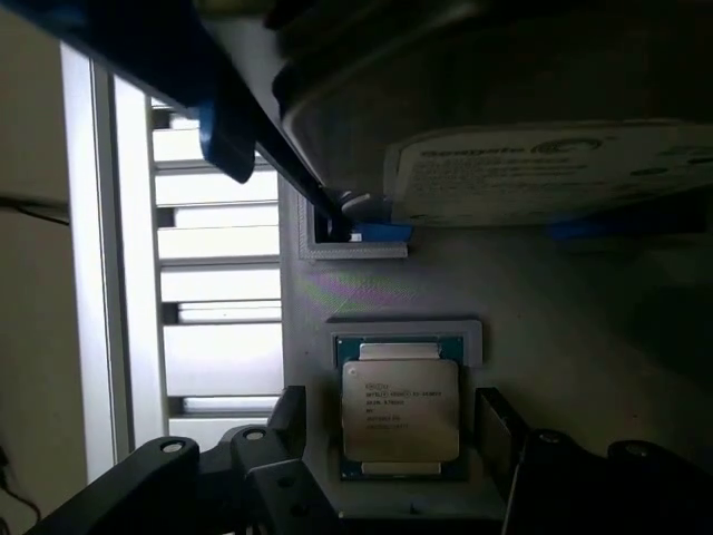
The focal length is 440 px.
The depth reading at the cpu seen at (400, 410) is 157 mm.
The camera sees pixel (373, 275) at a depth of 170 mm.
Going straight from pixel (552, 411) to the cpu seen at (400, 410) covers 61 mm.
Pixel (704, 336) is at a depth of 163 mm.
